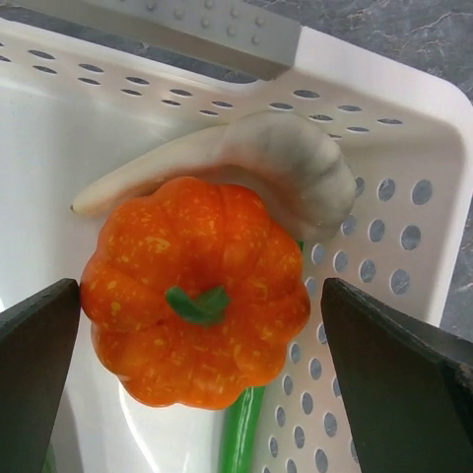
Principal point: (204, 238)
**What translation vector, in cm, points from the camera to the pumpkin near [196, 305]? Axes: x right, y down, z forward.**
-0.3, 2.1, 13.0

